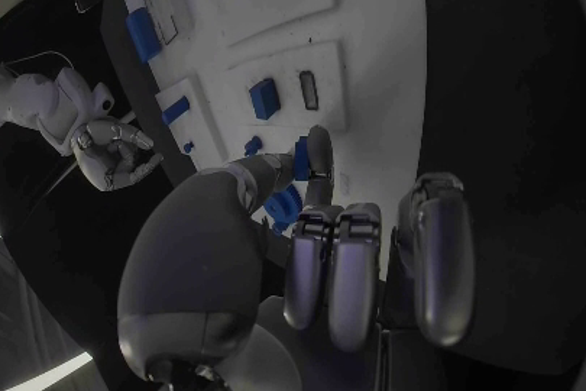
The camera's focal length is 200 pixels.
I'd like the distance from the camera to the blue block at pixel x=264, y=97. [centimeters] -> 14.6
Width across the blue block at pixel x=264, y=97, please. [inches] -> 0.8
